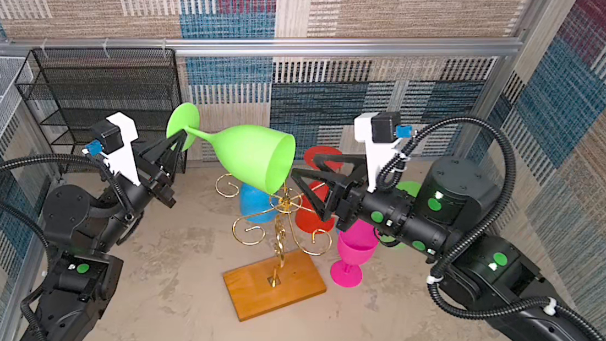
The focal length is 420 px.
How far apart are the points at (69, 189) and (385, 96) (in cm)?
89.4
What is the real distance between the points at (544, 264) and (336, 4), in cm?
73.3
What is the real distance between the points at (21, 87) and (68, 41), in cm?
15.9
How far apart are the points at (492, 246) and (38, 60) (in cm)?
96.3
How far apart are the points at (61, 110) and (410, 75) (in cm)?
90.0
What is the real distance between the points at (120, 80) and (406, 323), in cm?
88.3
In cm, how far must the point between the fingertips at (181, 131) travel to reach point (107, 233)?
18.0
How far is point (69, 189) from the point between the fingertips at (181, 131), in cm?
18.8
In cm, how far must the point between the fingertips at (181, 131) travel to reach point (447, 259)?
38.7
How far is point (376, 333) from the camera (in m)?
0.907
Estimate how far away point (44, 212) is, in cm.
48.7
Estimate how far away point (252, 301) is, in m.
0.947
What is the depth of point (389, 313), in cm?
94.0
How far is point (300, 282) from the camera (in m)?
0.968
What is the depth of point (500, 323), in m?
0.452
